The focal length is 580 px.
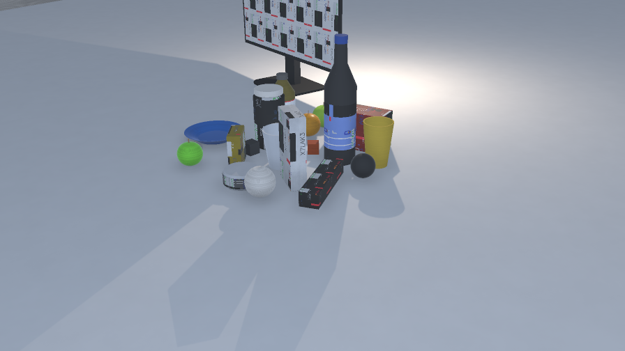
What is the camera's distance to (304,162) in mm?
1231

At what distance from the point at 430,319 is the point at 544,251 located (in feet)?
0.983

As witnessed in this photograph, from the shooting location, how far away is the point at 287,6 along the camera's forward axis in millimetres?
1844

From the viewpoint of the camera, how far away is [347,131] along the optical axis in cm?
133.6

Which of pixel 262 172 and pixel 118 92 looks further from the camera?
pixel 118 92

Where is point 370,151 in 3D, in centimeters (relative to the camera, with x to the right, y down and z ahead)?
(13.5, -5.6, 133.7)

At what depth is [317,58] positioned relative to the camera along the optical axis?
1.781 meters

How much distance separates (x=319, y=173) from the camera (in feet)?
4.093

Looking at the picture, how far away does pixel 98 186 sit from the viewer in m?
1.279

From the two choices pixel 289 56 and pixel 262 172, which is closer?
pixel 262 172

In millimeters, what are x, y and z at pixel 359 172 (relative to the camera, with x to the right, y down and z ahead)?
(105, -7, 1281)

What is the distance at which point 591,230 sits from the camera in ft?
3.590

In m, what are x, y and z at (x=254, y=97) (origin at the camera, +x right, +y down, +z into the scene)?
(-0.143, -0.191, 1.416)

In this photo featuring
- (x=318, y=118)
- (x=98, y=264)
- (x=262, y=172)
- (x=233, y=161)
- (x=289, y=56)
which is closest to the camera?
(x=98, y=264)

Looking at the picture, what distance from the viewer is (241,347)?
0.815 meters

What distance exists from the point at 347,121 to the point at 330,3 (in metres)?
0.496

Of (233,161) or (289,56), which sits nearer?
(233,161)

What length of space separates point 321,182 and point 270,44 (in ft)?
3.033

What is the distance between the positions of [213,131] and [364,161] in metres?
0.491

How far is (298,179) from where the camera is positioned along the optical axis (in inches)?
48.95

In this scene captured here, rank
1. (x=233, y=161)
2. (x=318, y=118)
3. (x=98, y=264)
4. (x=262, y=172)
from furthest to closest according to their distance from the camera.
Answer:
(x=318, y=118) → (x=233, y=161) → (x=262, y=172) → (x=98, y=264)

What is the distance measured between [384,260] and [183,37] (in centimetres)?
198.1

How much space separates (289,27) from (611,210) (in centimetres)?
111.6
